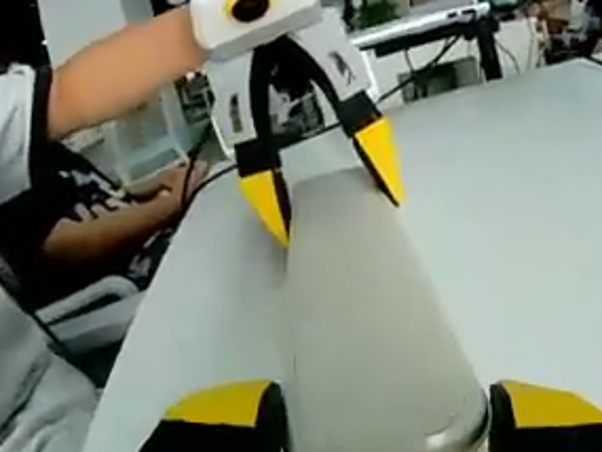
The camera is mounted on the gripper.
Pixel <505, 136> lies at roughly 37.4 cm from the camera.
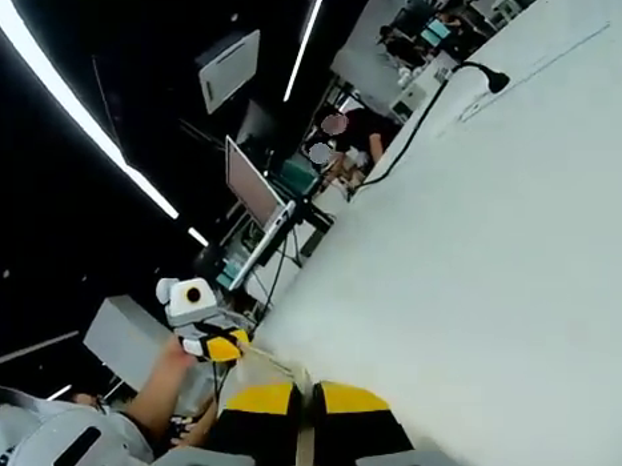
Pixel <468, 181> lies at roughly 22.8 cm from the camera.
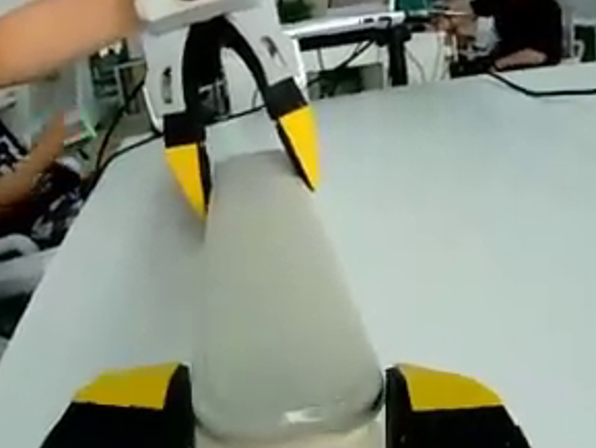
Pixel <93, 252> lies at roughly 27.7 cm from the camera.
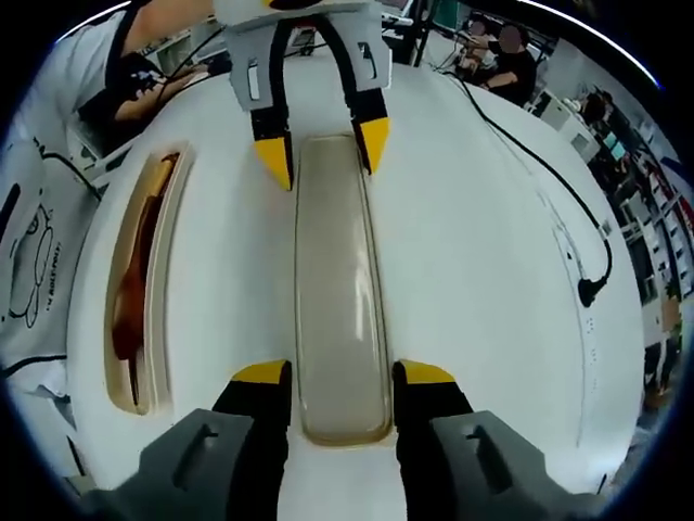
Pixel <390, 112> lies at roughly 24.4 cm from the camera.
